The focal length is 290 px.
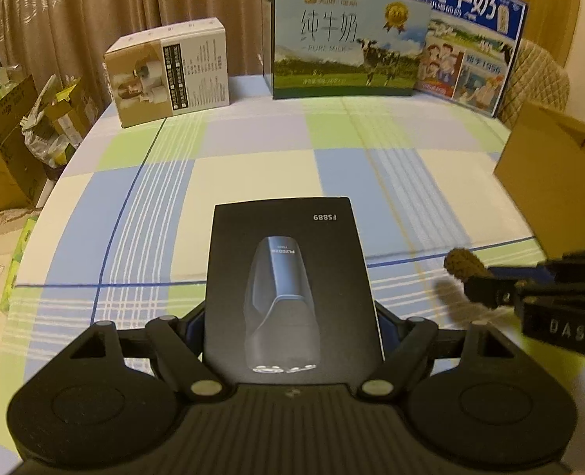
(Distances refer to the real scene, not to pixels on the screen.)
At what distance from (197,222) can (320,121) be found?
0.24 metres

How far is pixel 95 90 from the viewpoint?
1.07 meters

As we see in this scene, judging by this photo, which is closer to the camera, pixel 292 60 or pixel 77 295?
pixel 77 295

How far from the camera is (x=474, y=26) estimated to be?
0.36 meters

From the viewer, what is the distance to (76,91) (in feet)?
2.11

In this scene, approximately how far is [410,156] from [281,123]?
7.23 inches

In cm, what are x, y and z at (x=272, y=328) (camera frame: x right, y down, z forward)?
(-0.8, 3.8, 12.0)

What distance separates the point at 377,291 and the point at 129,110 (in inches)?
16.54

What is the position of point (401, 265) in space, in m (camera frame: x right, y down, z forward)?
(0.097, 0.025, 0.247)

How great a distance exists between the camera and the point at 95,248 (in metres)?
0.24

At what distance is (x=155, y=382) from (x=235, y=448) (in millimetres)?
27

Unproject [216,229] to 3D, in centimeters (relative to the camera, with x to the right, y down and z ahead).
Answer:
(-4.0, -0.4, 14.9)

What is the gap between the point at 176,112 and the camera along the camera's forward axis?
401 millimetres

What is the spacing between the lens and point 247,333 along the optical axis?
11.9 centimetres

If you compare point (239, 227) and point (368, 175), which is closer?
point (239, 227)

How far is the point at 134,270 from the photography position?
233mm

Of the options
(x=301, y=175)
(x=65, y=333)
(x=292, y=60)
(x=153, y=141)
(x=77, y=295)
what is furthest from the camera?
(x=292, y=60)

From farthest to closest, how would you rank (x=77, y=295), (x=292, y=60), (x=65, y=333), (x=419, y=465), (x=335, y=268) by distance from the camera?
1. (x=292, y=60)
2. (x=77, y=295)
3. (x=65, y=333)
4. (x=335, y=268)
5. (x=419, y=465)

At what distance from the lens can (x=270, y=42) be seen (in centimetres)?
37.2

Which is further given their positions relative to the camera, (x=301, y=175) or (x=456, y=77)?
(x=456, y=77)

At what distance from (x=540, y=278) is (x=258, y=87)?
19.72 inches

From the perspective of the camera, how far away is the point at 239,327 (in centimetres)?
12.0

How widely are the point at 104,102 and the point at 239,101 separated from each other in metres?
1.20
